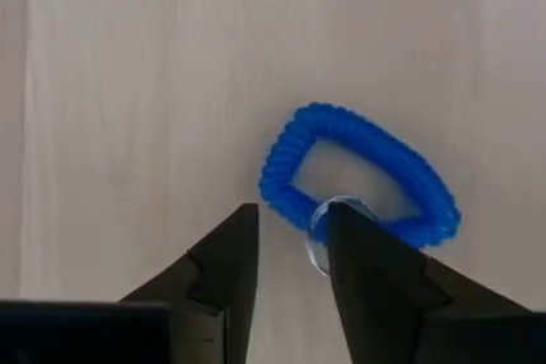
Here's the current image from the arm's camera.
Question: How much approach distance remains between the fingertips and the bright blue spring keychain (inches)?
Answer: 0.9 inches.

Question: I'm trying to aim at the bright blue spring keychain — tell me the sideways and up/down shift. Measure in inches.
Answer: 0.5 inches to the right, 0.9 inches up.

